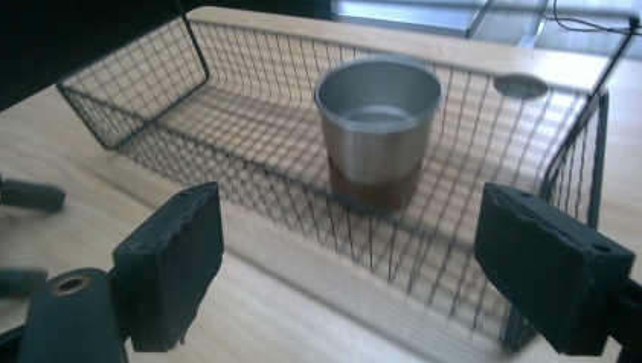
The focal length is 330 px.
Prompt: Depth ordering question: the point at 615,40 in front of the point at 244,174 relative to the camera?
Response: no

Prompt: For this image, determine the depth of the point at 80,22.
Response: 103.8 cm

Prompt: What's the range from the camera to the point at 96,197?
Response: 29.2 cm

